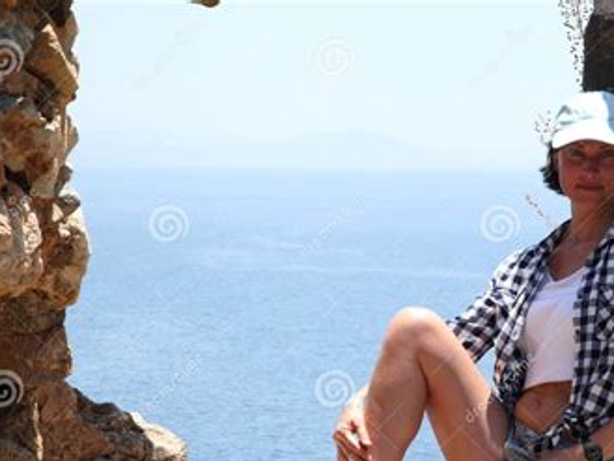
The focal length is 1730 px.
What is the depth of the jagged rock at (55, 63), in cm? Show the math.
Edges: (36, 36), (73, 99)
True size ≈ 19.1 cm
Size in pixels = √((73 - 36)² + (99 - 36)²) = 73 px
Depth = focal length × true size / size in pixels = 1730 × 19.1 / 73 = 452.6 cm
